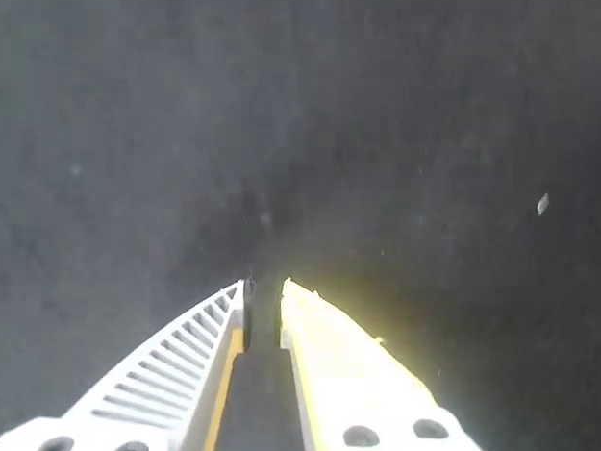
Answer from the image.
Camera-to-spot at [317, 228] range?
138 mm.
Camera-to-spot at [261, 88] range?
144 mm.
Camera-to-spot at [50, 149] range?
150 mm.
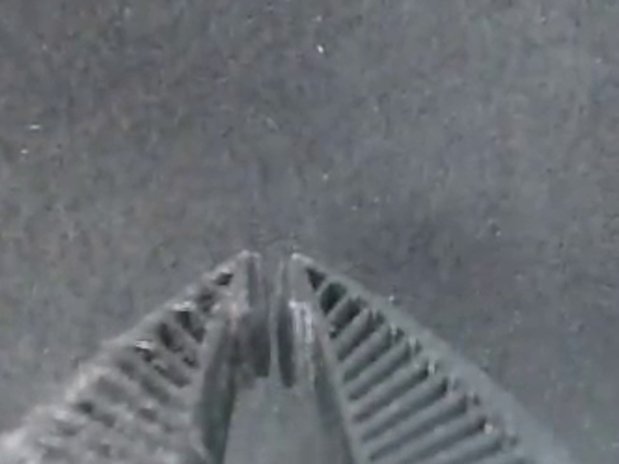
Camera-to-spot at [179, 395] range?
100 mm.
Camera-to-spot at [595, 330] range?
160 mm.
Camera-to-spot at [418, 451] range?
94 mm.
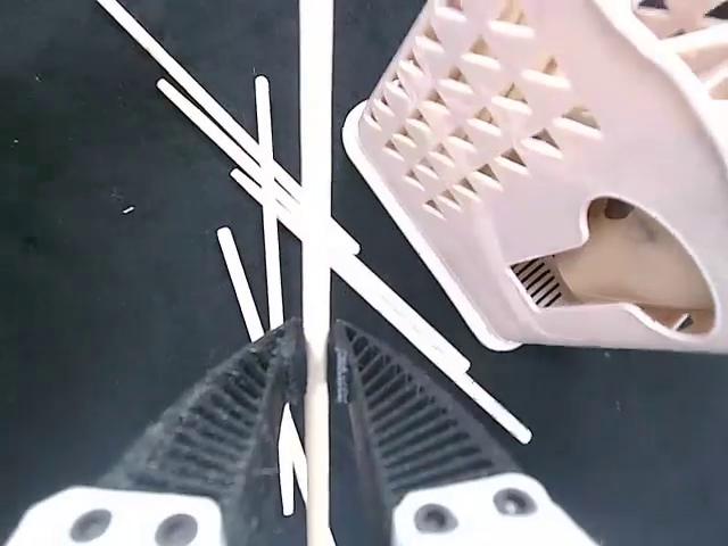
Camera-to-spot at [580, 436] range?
264 mm.
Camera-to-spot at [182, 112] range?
229 mm.
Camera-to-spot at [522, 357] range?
260 mm.
